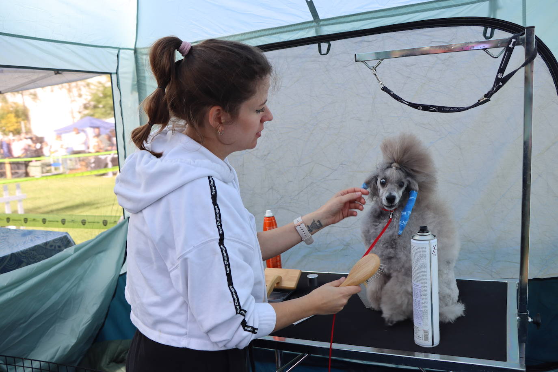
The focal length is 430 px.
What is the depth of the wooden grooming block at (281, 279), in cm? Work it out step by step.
Endpoints: (264, 273), (301, 273)
Real span ≈ 11.0 cm
Span in pixels = 301 - 264 = 37 px
Distance = focal length * real span / span in pixels = 430 * 11.0 / 37 = 127.8 cm
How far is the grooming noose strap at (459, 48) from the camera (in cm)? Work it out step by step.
Endpoints: (372, 73), (537, 52)
Real span ≈ 36.9 cm
Span in pixels = sqrt((537 - 372)^2 + (73 - 52)^2) = 166 px
Distance = focal length * real span / span in pixels = 430 * 36.9 / 166 = 95.6 cm
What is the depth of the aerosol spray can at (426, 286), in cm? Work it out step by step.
Endpoints: (423, 225), (426, 347)
Real span ≈ 25.5 cm
Span in pixels = sqrt((426 - 423)^2 + (347 - 225)^2) = 122 px
Distance = focal length * real span / span in pixels = 430 * 25.5 / 122 = 89.9 cm
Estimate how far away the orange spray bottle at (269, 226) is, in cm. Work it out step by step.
Endpoints: (269, 209), (274, 268)
Real span ≈ 20.2 cm
Span in pixels = sqrt((274 - 269)^2 + (268 - 209)^2) = 59 px
Distance = focal length * real span / span in pixels = 430 * 20.2 / 59 = 147.2 cm
